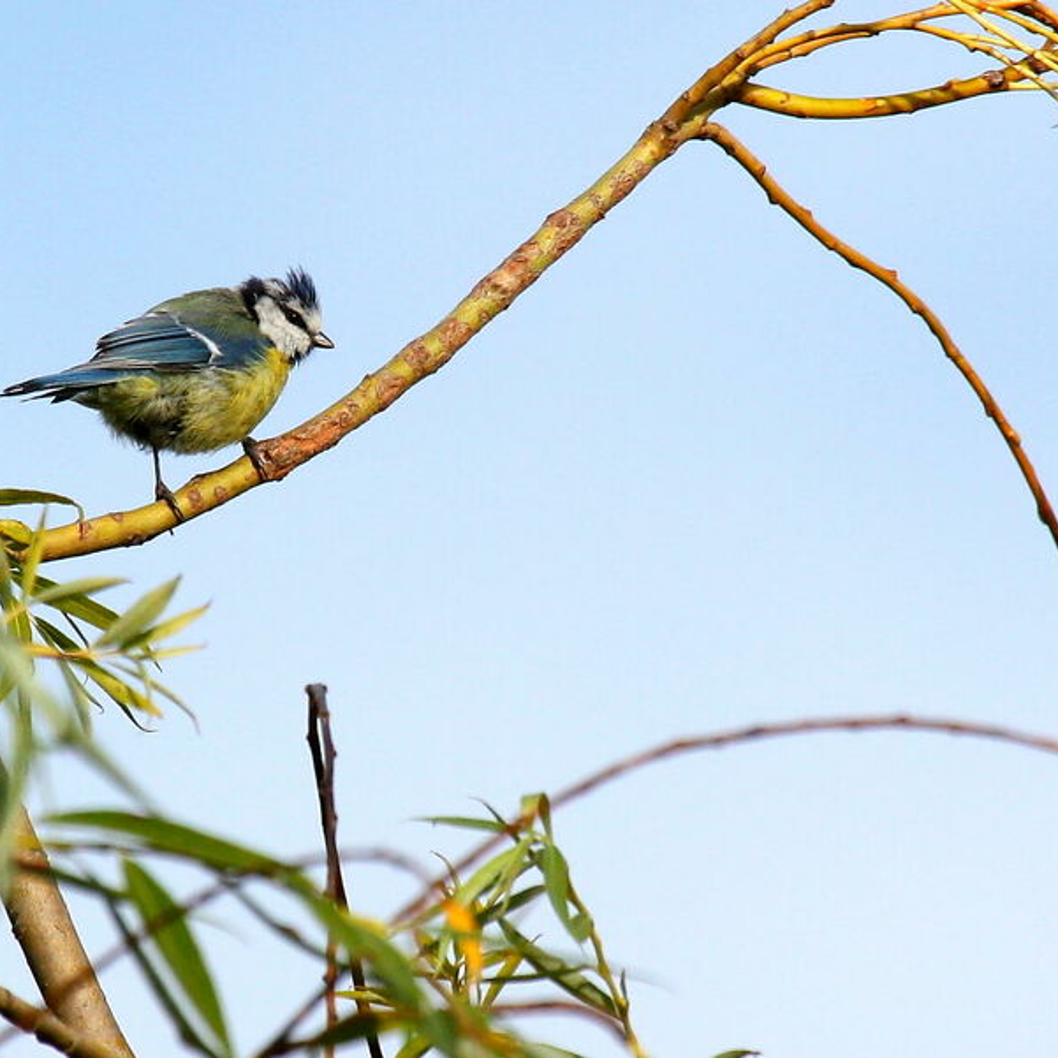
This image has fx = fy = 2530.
The range from the camera to the small bird is 81 centimeters.
The point at (169, 400) sits 80 centimeters from the camera.
Measured from the camera, the point at (226, 368) is 81 centimeters away.
The z-distance from the camera to the point at (194, 421) is 80 centimeters.
The real-world distance between the point at (226, 368) and the small bird at (194, 368) is approximately 1 centimeter.
